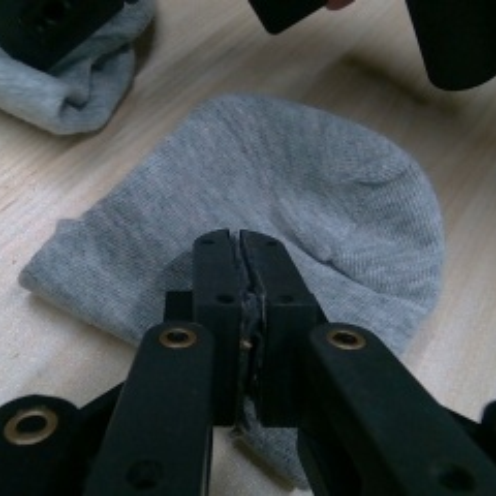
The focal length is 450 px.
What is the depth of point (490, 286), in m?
0.130
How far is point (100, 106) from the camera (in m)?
0.133
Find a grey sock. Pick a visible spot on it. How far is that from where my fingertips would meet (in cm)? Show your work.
Where the fingertips would meet: pixel (234, 278), depth ≈ 11.4 cm
Grey sock: pixel (267, 168), depth ≈ 13.1 cm
Forward = object depth − fingertip depth = 13.1 − 11.4 = 1.7 cm
Right of the fingertips ≈ 1.1 cm
Down from the fingertips ≈ -3.1 cm
Distance = √(forward² + right² + down²) = √(1.7² + 1.1² + (-3.1)²) = 3.7 cm
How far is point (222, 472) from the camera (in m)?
0.087
